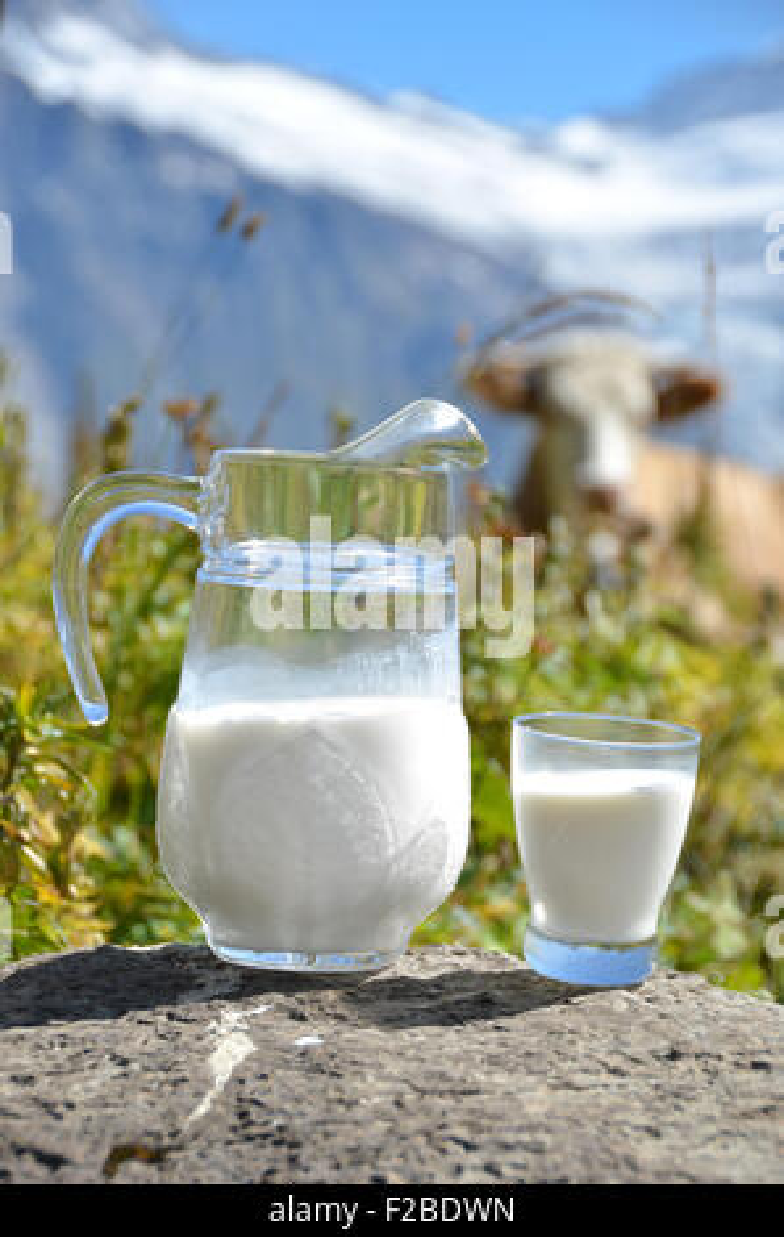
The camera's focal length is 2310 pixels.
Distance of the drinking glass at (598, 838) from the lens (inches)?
Roughly 36.3 inches from the viewpoint.
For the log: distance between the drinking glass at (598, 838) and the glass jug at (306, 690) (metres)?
They're about 0.132 metres apart.
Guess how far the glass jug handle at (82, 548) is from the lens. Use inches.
That's 37.2 inches.
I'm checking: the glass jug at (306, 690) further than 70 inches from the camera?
No.
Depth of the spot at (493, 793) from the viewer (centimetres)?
126.0 centimetres, roughly.
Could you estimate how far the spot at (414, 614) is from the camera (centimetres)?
Approximately 91.3 centimetres.
